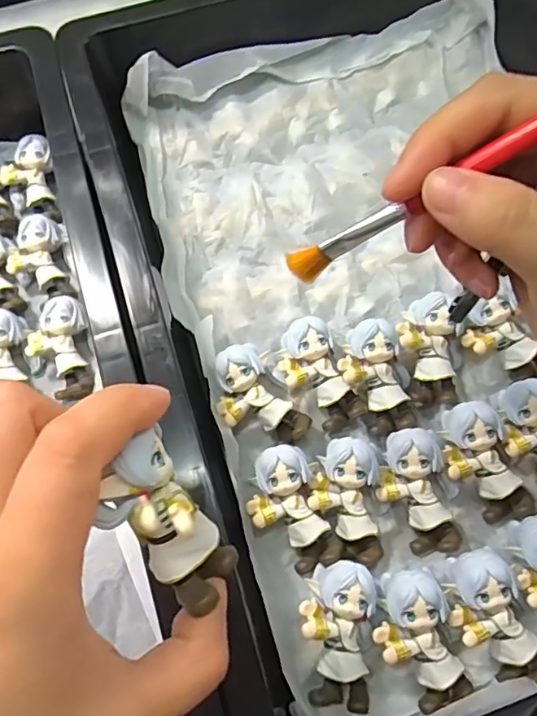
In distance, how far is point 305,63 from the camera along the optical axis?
38.1 cm

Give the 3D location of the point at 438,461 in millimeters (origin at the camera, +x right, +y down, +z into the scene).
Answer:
(87, 53, 276)

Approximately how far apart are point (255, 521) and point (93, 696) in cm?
14.1

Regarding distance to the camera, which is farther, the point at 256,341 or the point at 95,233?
the point at 256,341

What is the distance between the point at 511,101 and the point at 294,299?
0.196 m

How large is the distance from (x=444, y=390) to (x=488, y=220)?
0.175m

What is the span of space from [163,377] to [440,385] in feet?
0.508

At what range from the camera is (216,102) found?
379mm

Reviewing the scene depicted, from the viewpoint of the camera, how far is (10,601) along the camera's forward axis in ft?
0.398

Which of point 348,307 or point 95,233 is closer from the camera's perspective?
point 95,233

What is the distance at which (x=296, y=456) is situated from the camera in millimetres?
275

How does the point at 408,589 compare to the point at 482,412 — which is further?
the point at 482,412

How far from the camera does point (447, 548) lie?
27.1 cm

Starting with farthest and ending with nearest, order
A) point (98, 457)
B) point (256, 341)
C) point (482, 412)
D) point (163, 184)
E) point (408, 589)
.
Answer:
1. point (163, 184)
2. point (256, 341)
3. point (482, 412)
4. point (408, 589)
5. point (98, 457)

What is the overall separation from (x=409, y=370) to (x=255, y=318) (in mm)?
97

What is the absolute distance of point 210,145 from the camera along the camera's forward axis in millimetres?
373

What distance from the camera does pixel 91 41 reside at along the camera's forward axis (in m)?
0.324

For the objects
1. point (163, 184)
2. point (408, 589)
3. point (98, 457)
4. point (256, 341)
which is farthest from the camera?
point (163, 184)

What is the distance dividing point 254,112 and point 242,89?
0.023 meters

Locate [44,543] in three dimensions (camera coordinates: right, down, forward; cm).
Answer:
(-5.2, 4.3, 12.5)

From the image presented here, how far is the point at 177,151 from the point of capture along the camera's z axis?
0.367m

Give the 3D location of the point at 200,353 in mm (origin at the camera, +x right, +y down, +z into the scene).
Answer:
(-39, -3, 313)

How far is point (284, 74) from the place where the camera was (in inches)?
14.93
